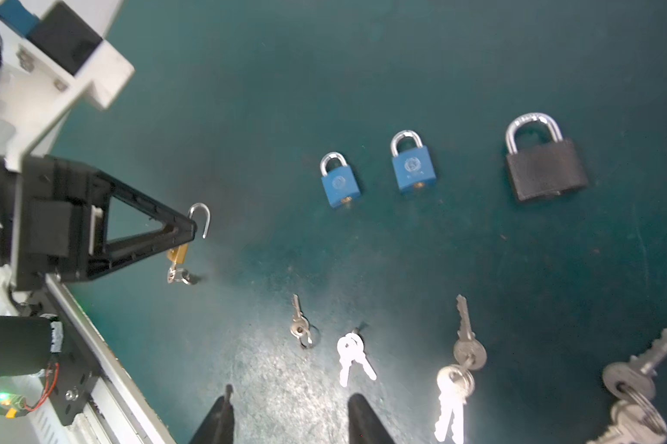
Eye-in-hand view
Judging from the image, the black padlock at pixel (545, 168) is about 5 centimetres long.
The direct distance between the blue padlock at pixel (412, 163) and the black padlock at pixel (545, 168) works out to 7 centimetres.
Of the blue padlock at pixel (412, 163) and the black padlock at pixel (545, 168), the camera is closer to the black padlock.
